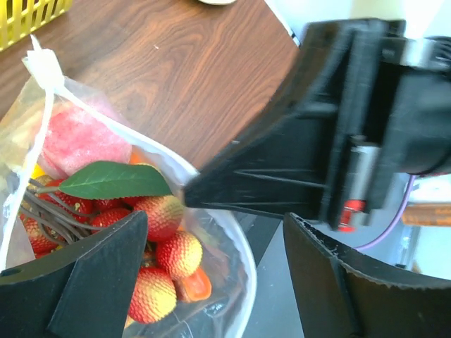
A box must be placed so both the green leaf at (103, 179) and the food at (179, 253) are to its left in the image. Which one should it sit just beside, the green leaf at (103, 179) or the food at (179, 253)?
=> the food
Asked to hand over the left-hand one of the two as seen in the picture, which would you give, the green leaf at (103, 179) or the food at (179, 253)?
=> the green leaf
